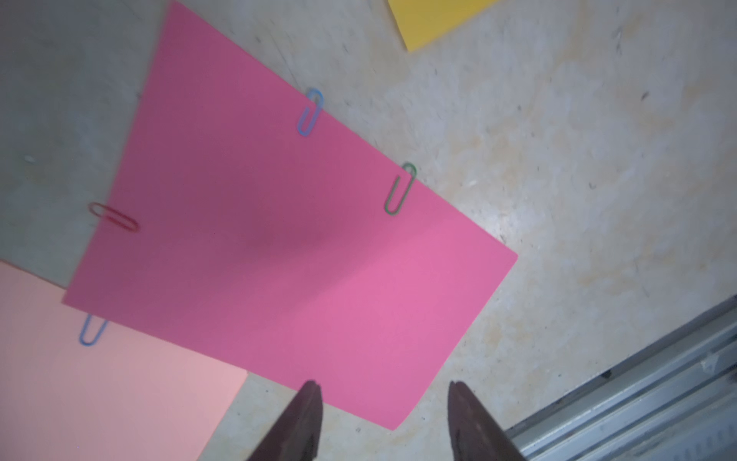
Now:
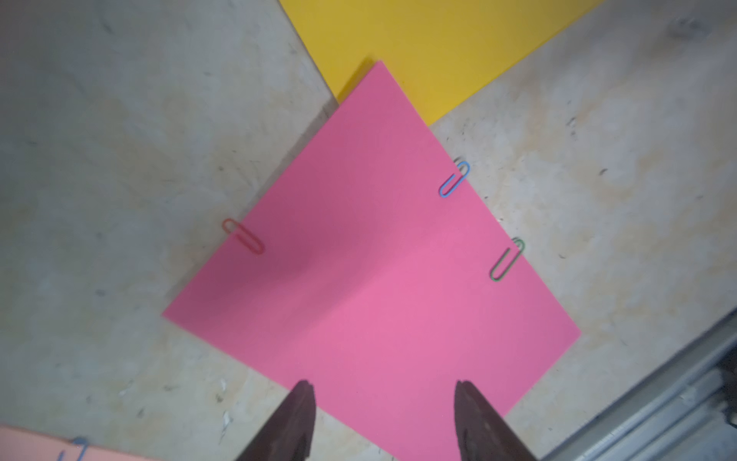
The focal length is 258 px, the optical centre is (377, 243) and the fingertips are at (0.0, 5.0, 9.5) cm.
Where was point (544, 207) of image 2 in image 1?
[576, 127]
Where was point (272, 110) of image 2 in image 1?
out of view
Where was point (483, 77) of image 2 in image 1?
out of view
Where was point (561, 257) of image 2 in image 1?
[590, 186]
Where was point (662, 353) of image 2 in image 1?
[686, 312]
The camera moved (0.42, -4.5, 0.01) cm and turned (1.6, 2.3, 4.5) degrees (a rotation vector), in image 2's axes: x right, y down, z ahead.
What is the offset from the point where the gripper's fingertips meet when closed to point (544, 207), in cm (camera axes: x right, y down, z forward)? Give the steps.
In image 1: (576, 127)
Lens distortion: small
With the camera's turn undone = (576, 127) rotated by (-1.6, -2.3, -4.5) degrees = (549, 125)
Parallax in y = 125 − 207 = -82 px
Pixels from centre = 125 − 243 = -118 px
Depth = (focal length × move down − pixels from centre × move ahead) / parallax = (258 × (-4.5) − (-118) × 0.01) / (-82) = (-1161 − (-1.18)) / (-82) = -1159.82 / (-82) = 14.1 cm
Right of the camera = (x − centre x) × depth / focal length = (544 − 377) × 14.1 / 258 = 9.1 cm
Down from the camera = (y − centre y) × depth / focal length = (207 − 243) × 14.1 / 258 = -2.0 cm
From the fingertips = (right, down, depth) − fingertips = (9.1, -2.0, 14.1) − (0.0, 5.0, 9.5) = (9.1, -7.0, 4.6) cm
Is that point where the fingertips would close? no
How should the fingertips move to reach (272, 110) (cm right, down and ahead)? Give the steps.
In image 1: out of view, so can't triangulate
Depth ≈ 11.1 cm
Right of the camera ≈ -4.5 cm
Down from the camera ≈ -5.4 cm
From the fingertips = (right, down, depth) − fingertips = (-4.5, -5.4, 11.1) − (0.0, 5.0, 9.5) = (-4.5, -10.4, 1.6) cm
Is that point where the fingertips would close? no
